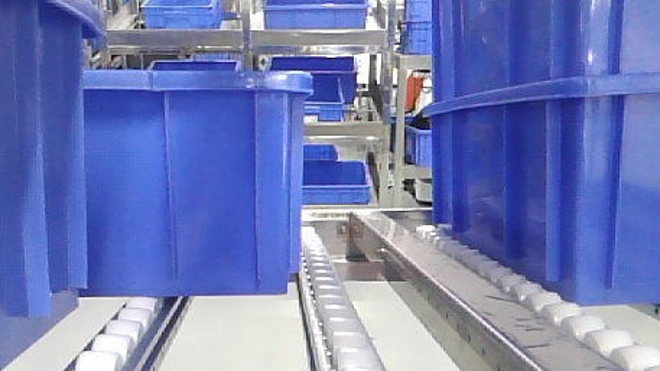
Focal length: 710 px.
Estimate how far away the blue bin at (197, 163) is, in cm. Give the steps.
Actual size ≈ 16.9 cm
Edges: (197, 72), (197, 293)
Apparent size = 293 - 72 = 221 px
Distance from the camera = focal length × actual size / apparent size = 710 × 16.9 / 221 = 54.3 cm
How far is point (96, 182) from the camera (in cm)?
54.0
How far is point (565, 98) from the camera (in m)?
0.538
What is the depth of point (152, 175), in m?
0.537
